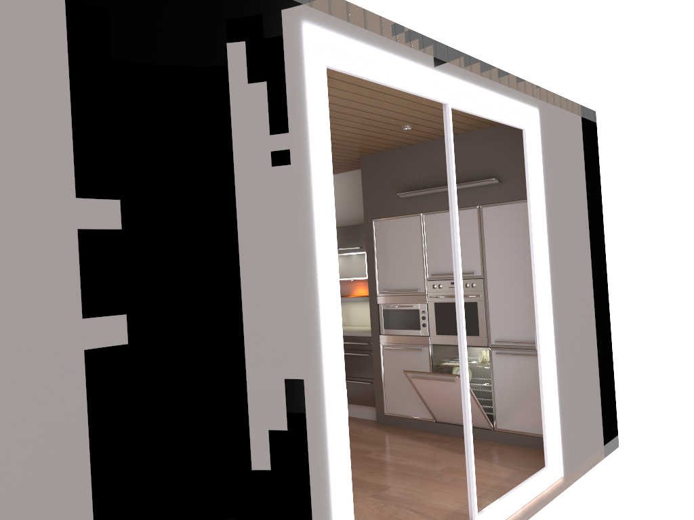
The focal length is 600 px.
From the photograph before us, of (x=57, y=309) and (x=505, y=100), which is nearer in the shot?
(x=57, y=309)

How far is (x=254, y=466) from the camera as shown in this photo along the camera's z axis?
7.28 ft

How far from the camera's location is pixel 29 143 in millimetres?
1691

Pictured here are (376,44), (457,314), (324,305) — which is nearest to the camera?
(324,305)

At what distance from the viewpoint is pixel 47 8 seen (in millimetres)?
1749

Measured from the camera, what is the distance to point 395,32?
9.99ft

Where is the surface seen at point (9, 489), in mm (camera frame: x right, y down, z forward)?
(-899, 614, 1603)

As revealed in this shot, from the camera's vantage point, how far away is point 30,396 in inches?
65.2

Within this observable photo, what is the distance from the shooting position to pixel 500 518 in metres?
3.57

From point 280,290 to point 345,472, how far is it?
89cm

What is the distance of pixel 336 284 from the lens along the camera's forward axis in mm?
2651

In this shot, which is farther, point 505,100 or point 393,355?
point 393,355

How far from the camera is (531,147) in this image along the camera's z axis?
4.30 m

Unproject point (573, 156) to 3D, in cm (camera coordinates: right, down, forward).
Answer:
(179, -82, 476)

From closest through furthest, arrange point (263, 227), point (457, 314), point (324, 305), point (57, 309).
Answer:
1. point (57, 309)
2. point (263, 227)
3. point (324, 305)
4. point (457, 314)

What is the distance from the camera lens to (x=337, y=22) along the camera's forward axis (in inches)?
107

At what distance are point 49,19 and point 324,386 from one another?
1.64 metres

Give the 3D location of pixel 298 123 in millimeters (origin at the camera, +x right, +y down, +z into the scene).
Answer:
(-201, -566, 2491)

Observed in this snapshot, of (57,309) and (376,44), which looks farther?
(376,44)

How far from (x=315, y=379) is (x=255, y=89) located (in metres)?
1.18

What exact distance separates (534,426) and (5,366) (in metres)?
4.27

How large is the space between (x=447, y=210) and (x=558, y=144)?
119 cm

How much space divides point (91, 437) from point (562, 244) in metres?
3.66
